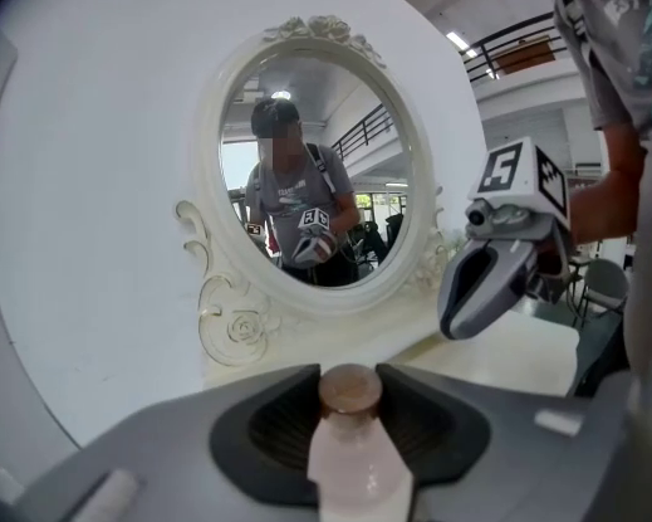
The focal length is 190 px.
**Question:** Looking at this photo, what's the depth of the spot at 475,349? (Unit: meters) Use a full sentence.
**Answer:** In this image, the depth of the spot at 475,349 is roughly 0.383 m.

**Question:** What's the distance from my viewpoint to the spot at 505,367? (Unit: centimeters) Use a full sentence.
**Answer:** The range from the camera to the spot at 505,367 is 29.1 cm.

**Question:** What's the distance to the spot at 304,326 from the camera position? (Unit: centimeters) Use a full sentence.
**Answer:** In this image, the depth of the spot at 304,326 is roughly 38.4 cm.

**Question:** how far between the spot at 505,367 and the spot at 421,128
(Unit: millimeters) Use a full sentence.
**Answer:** The spot at 421,128 lies at a distance from the spot at 505,367 of about 662 mm.

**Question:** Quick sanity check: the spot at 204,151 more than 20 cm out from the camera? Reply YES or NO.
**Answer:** YES.

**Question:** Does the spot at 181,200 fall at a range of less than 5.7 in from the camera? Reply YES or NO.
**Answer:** NO.

